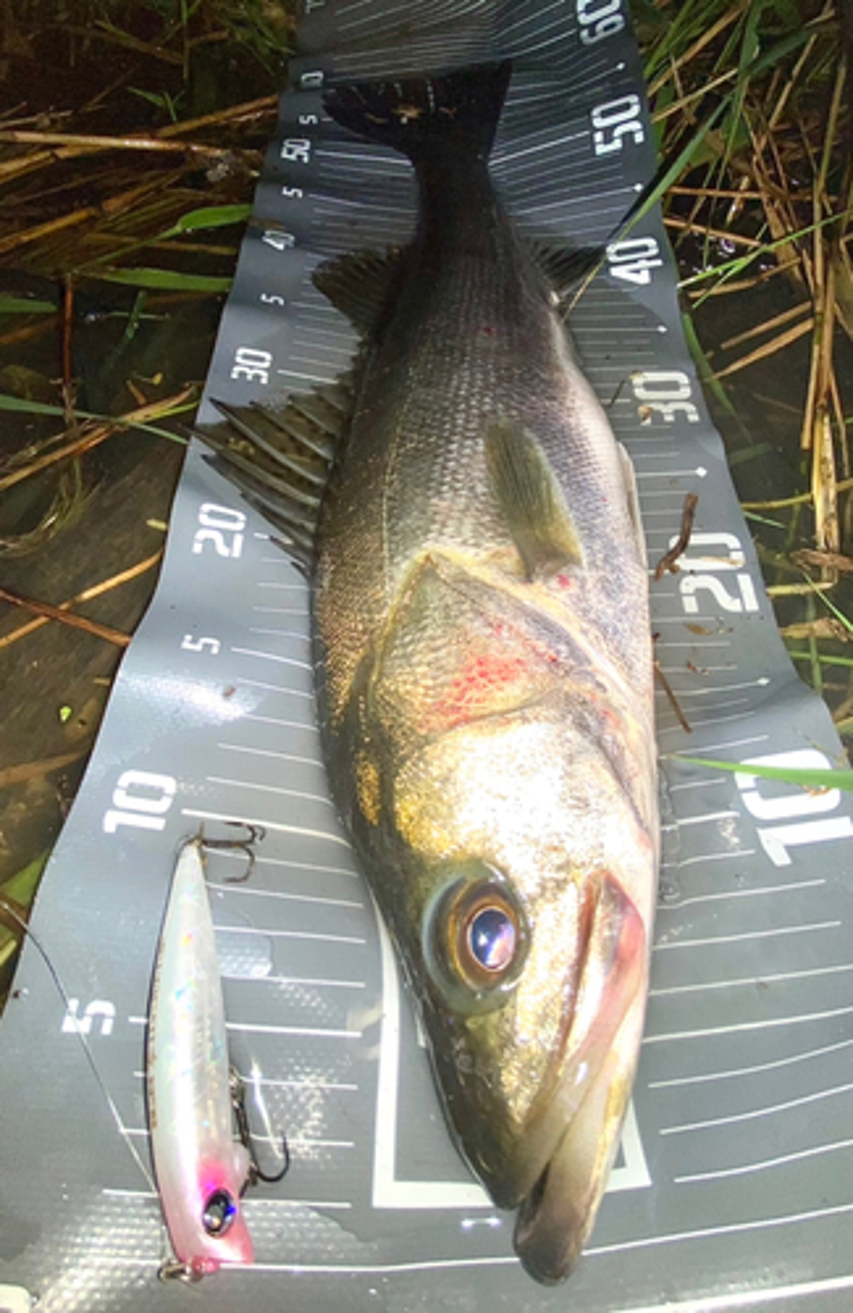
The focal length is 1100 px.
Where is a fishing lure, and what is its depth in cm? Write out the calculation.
Position in the image: (195, 1083)
Endpoints: (185, 846), (206, 1272)
Size in the image = sqrt((206 - 185)^2 + (1272 - 846)^2) = 427 px
True size: about 9.7 cm
Depth = focal length * true size / size in the image = 1100 * 9.7 / 427 = 25.0 cm
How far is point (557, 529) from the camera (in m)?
0.284
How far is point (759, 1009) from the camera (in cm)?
26.7
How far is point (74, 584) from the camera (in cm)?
34.4
